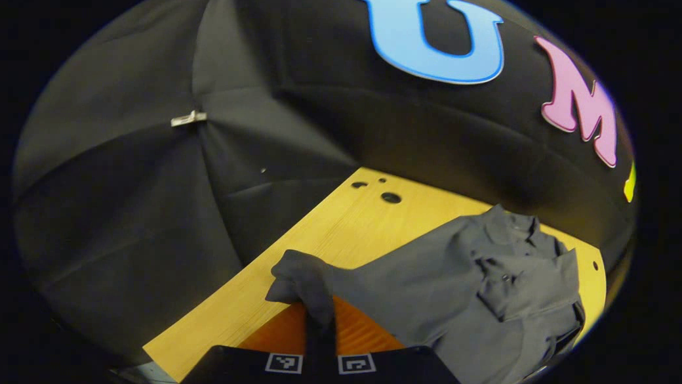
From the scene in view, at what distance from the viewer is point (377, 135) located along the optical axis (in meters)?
0.545

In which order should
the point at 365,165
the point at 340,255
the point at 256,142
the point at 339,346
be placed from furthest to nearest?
the point at 365,165
the point at 256,142
the point at 340,255
the point at 339,346

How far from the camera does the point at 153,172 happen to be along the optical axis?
38.7 centimetres

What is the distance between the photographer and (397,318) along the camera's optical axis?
0.713 ft

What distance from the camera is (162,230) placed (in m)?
0.430

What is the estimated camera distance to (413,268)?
0.993 ft

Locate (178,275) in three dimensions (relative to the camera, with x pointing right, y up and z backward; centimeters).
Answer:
(-51.9, -29.7, -47.6)

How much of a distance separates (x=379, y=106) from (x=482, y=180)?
1.140 ft

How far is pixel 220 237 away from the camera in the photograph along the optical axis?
58.0 centimetres

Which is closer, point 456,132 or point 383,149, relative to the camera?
point 456,132

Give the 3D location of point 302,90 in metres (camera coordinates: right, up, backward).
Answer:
(-0.099, 0.322, -0.517)

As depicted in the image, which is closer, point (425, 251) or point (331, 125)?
point (425, 251)

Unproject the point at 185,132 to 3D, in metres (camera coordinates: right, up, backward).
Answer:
(-0.411, 0.193, -0.432)

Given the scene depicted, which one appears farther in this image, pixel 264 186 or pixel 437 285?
pixel 264 186

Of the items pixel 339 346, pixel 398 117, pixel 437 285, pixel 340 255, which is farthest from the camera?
pixel 398 117

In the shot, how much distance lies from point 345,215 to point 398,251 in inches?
5.86

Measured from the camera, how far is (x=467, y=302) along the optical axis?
22.5cm

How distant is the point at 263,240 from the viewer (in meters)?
0.694

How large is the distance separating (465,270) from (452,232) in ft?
0.406

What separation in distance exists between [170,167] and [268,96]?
359mm

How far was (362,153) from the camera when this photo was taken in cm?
62.1

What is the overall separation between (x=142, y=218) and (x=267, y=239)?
1.452ft

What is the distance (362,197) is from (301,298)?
1.347 ft
